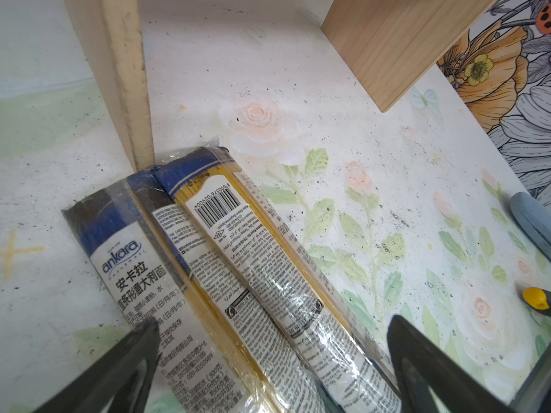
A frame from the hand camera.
From the camera's viewpoint, the farther of the point at <230, 189> and the shelf leg at <127, 78> is the point at <230, 189>.
The estimated depth of the point at <72, 244> from the camera is 0.17 metres.
The distance from the camera to the point at <80, 172> is 0.19 metres.
The point at <357, 267> has a depth from the camera of 0.25 metres.
The point at <479, 126> sits 0.53 metres from the camera.
As for the point at <538, 169> and the point at <364, 287>, the farther away is the point at <538, 169>.
